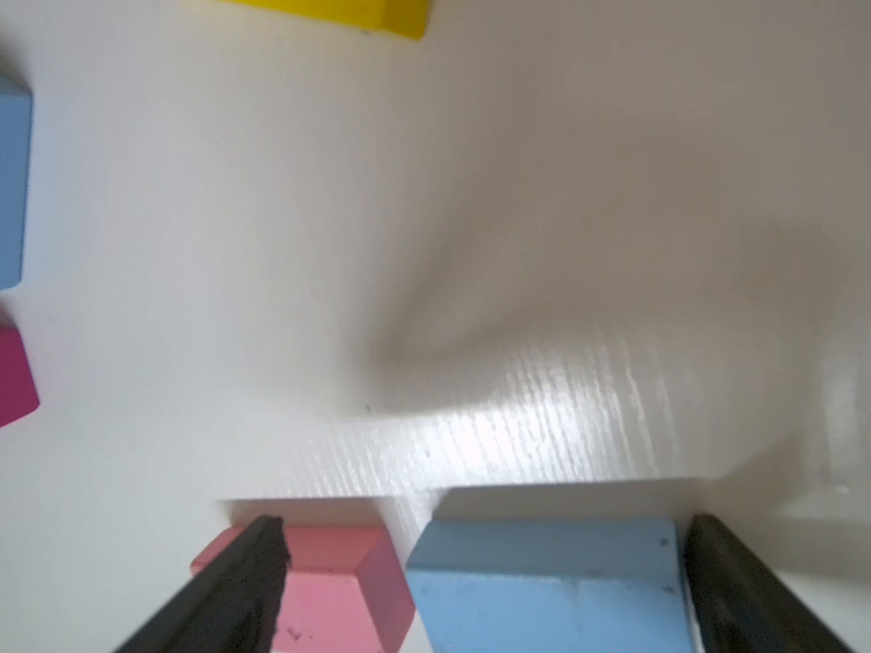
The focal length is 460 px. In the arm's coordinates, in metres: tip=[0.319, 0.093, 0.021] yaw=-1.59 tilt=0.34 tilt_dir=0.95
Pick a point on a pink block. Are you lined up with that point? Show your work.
Pink block: pixel (344, 595)
Going straight down, the gripper lands at: (491, 521)
Offset right in the picture ~ -0.035 m
Offset up in the picture ~ -0.022 m
Picture right, in the arm's axes = (cos(yaw), sin(yaw)) = (cos(-1.59), sin(-1.59)) = (-0.019, -1.000)
Picture up, in the arm's axes = (-sin(yaw), cos(yaw)) = (1.000, -0.019)
Move = offset right * picture right + offset up * picture up = -0.035 * (-0.019, -1.000) + (-0.022) * (1.000, -0.019) = (-0.021, 0.035) m
Goal = tip + move = (0.319, 0.093) + (-0.021, 0.035) = (0.298, 0.128) m
Distance to move = sqrt((-0.021)**2 + 0.035**2) = 0.041 m
Lined up (within 0.02 m)? 0.041 >= 0.02, so no
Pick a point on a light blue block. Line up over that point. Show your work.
Light blue block: pixel (548, 599)
Going straight down, the gripper lands at: (491, 521)
Offset right in the picture ~ 0.014 m
Offset up in the picture ~ -0.007 m
Picture right, in the arm's axes = (cos(yaw), sin(yaw)) = (cos(-1.59), sin(-1.59)) = (-0.019, -1.000)
Picture up, in the arm's axes = (-sin(yaw), cos(yaw)) = (1.000, -0.019)
Move = offset right * picture right + offset up * picture up = 0.014 * (-0.019, -1.000) + (-0.007) * (1.000, -0.019) = (-0.007, -0.014) m
Goal = tip + move = (0.319, 0.093) + (-0.007, -0.014) = (0.312, 0.079) m
Distance to move = sqrt((-0.007)**2 + (-0.014)**2) = 0.016 m
Lined up before the move (within 0.02 m)? 0.016 < 0.02, so yes
